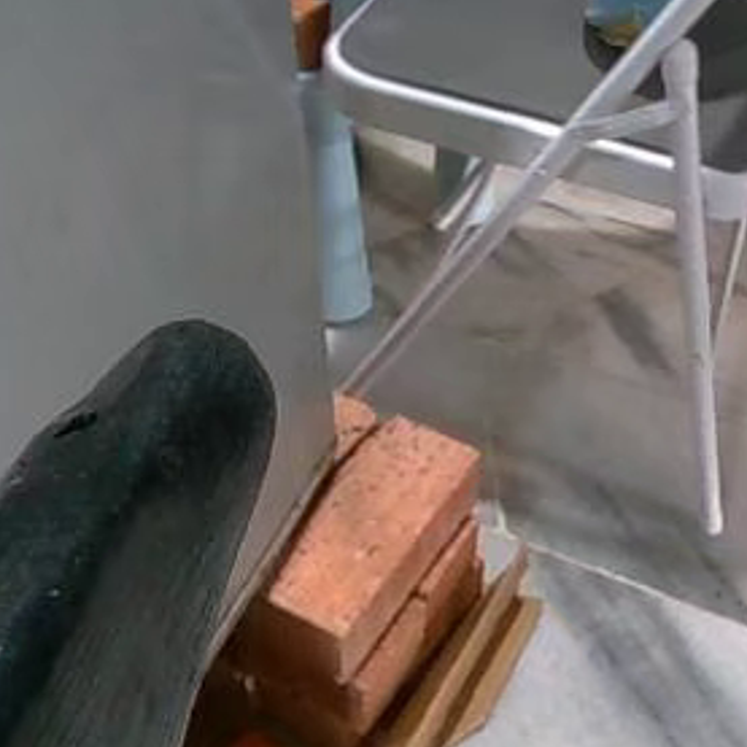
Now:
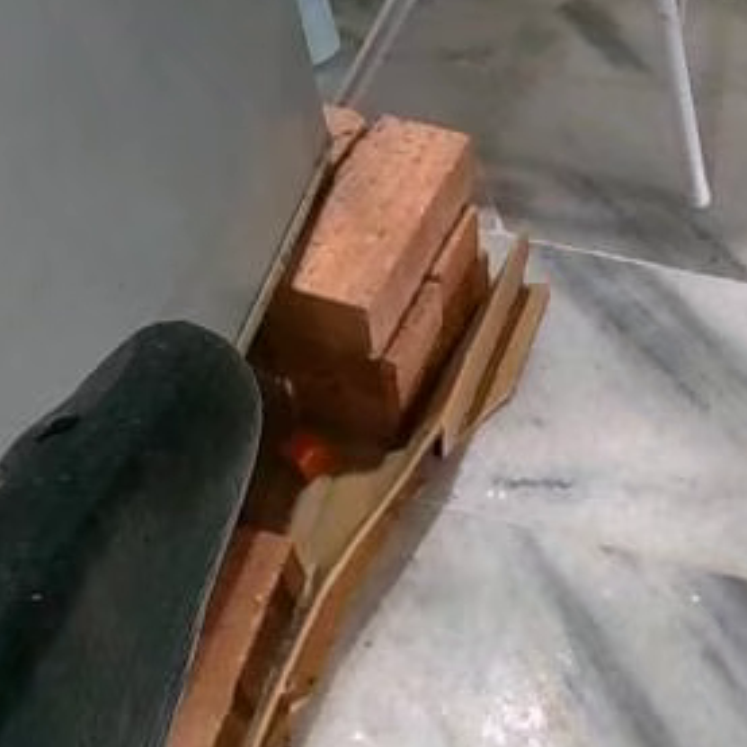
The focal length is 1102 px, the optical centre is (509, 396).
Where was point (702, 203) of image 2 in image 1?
[713, 530]
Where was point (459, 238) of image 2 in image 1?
[454, 553]
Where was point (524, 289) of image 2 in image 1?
[517, 601]
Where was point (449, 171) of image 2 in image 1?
[453, 488]
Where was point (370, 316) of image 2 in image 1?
[344, 643]
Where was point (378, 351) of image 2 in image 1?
[347, 676]
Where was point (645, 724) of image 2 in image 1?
out of view
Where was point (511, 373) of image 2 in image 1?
[488, 696]
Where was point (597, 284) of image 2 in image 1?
[595, 606]
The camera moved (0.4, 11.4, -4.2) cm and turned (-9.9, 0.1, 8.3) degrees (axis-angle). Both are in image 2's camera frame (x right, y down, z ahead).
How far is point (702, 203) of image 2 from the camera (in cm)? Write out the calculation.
Match in image 1: (713, 530)
Lens distortion: small
Corrected for the turn = (713, 530) rotated by (9.9, -0.1, -8.3) degrees = (714, 309)
Disparity in y = 309 - 203 = 106 px
Pixels from centre = 309 - 396 = -87 px
Depth = (focal length * move down - pixels from centre * move ahead) / disparity = (1102 * 11.4 - (-87) * (-4.2)) / 106 = (12562.8 - 365.4) / 106 = 12197.4 / 106 = 115.1 cm
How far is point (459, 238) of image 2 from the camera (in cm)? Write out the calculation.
Match in image 1: (454, 553)
Lens distortion: small
Corrected for the turn = (454, 553) rotated by (9.9, -0.1, -8.3) degrees = (462, 369)
Disparity in y = 369 - 238 = 131 px
Pixels from centre = 369 - 396 = -27 px
Depth = (focal length * move down - pixels from centre * move ahead) / disparity = (1102 * 11.4 - (-27) * (-4.2)) / 131 = (12562.8 - 113.4) / 131 = 12449.4 / 131 = 95.0 cm
